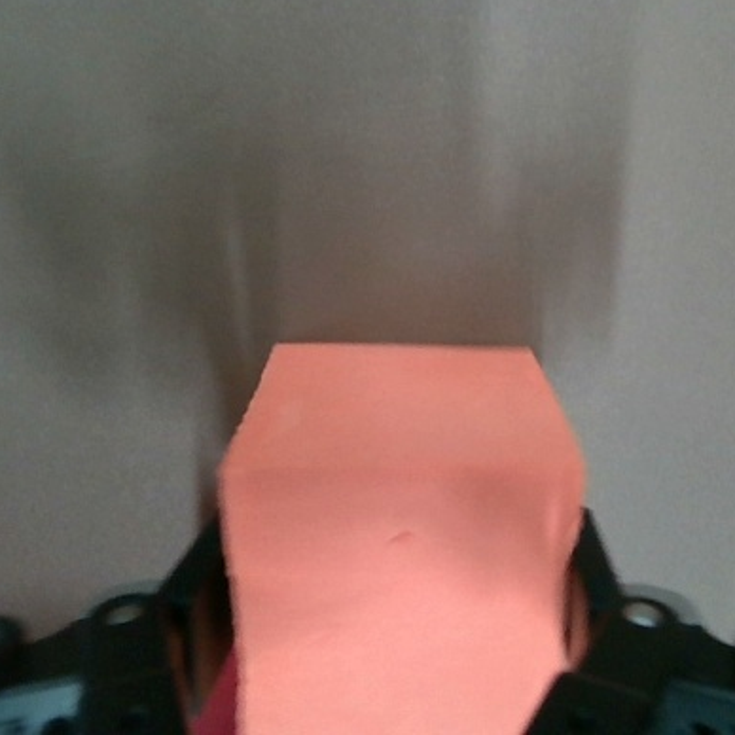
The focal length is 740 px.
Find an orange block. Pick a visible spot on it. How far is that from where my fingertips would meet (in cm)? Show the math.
Where the fingertips would meet: at (403, 566), depth ≈ 16.4 cm
Orange block: at (402, 480), depth ≈ 12.4 cm
Forward = object depth - fingertip depth = 12.4 - 16.4 = -4.0 cm
Right of the fingertips ≈ 0.2 cm
Down from the fingertips ≈ -3.0 cm
Total distance = sqrt(forward^2 + right^2 + down^2) = sqrt((-4.0)^2 + 0.2^2 + (-3.0)^2) = 5.0 cm
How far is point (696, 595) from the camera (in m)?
0.204
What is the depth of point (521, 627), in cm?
13.5
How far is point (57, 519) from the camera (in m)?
0.182
